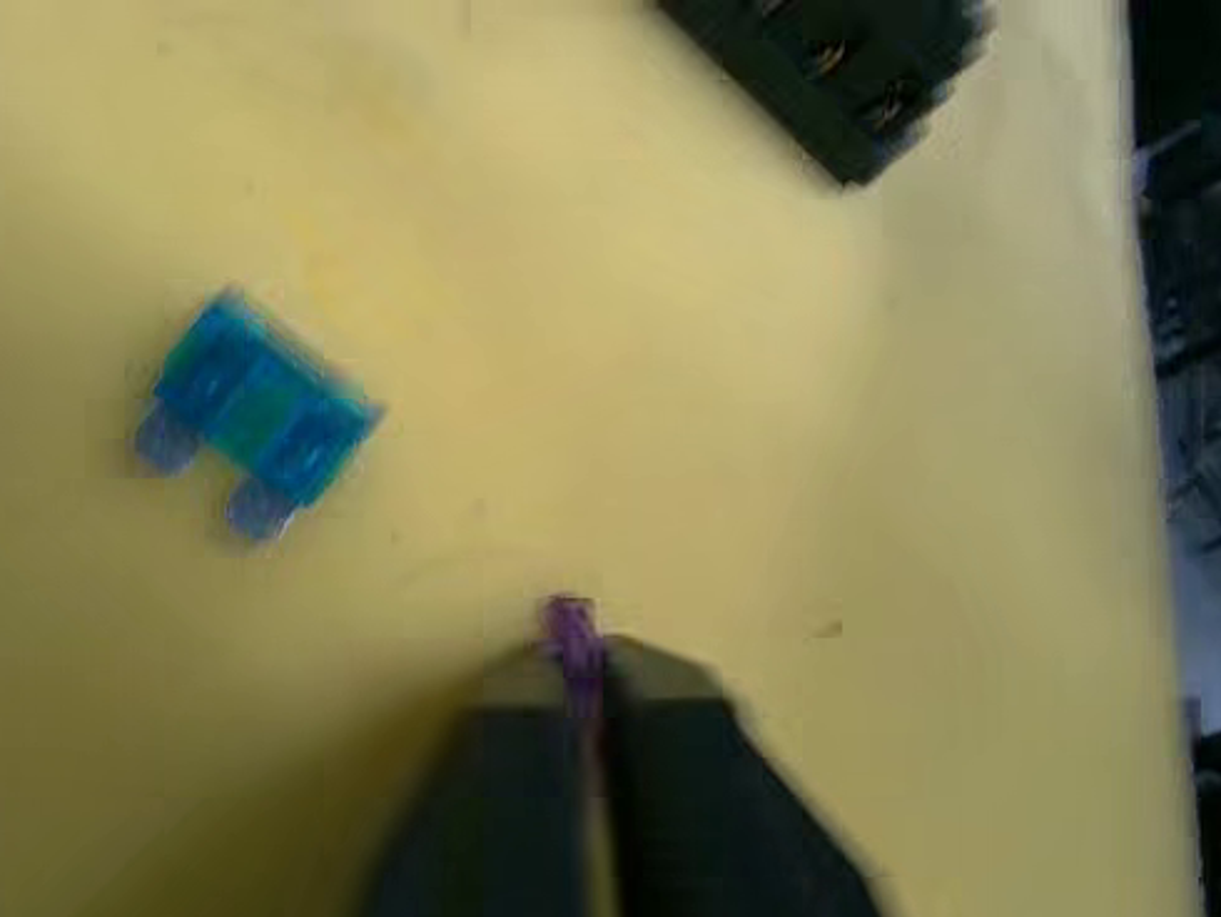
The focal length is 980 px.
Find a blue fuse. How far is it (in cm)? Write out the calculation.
Position in the image: (242, 392)
Endpoints: (168, 359), (329, 485)
Size in pixels = sqrt((329 - 168)^2 + (485 - 359)^2) = 204 px
Real size ≈ 1.8 cm
Depth = focal length * real size / size in pixels = 980 * 1.8 / 204 = 8.6 cm
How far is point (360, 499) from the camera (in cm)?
9.9
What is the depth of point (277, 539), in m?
0.092
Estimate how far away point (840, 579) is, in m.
0.136
